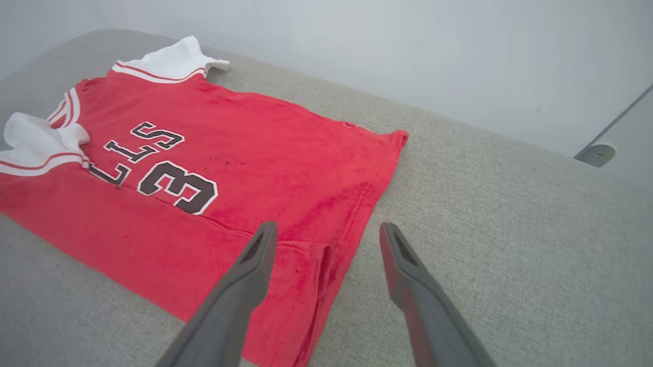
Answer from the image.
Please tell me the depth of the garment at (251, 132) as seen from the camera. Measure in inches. 11.5 in
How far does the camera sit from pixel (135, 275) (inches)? 8.1 in
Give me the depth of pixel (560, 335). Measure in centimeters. 18.6 cm
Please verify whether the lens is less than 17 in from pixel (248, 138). yep
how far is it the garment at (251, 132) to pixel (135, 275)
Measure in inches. 6.9 in
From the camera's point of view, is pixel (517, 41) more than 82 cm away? nope
